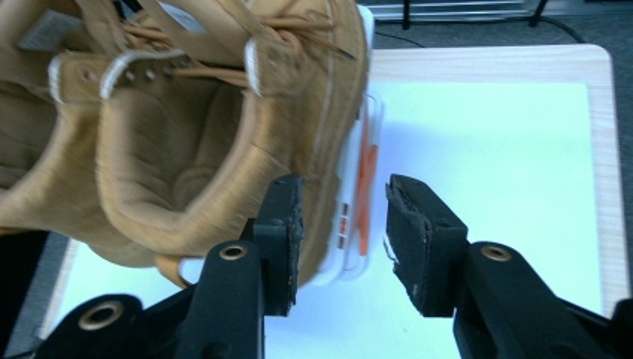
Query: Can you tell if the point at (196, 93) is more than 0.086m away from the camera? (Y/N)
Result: Y
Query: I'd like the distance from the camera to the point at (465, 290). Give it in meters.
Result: about 0.071m
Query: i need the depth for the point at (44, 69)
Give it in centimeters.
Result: about 19.4cm
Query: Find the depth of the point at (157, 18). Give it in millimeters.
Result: about 167mm
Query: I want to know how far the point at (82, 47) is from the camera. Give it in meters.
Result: about 0.198m
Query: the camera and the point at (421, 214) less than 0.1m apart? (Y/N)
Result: Y
